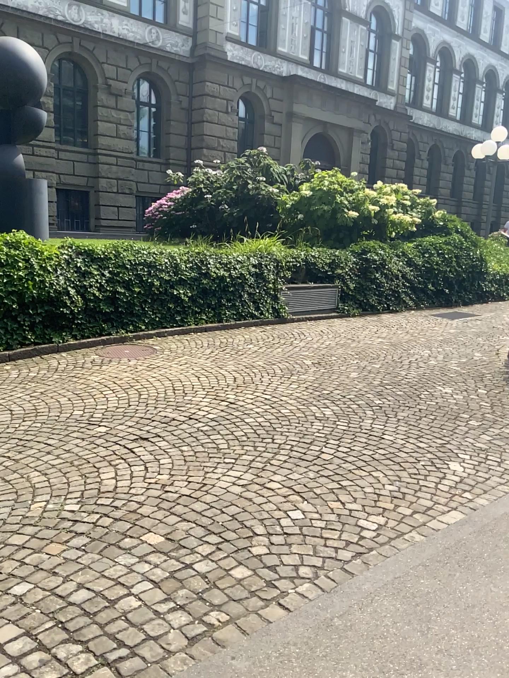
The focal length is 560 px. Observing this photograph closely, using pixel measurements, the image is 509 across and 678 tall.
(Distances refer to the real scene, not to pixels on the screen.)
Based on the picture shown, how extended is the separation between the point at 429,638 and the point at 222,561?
3.05ft

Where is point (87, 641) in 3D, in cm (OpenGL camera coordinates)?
(-59, -110, -201)

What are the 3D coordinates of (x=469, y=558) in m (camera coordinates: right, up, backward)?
(1.05, -1.11, -2.74)

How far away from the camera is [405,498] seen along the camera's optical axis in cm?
341

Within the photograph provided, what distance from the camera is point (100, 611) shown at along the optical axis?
2178 millimetres

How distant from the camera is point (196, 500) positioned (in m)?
3.20

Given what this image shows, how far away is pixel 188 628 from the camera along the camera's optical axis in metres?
2.11

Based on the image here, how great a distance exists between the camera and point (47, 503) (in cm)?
317

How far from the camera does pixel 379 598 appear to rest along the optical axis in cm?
237

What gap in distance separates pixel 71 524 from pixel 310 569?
1.24m

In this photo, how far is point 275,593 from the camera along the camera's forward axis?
2369 mm

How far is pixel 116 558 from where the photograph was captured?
2.56 meters

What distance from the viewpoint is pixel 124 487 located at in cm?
340

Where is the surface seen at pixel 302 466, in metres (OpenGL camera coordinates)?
(0.33, -0.91, -3.81)

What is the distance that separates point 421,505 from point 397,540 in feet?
1.65
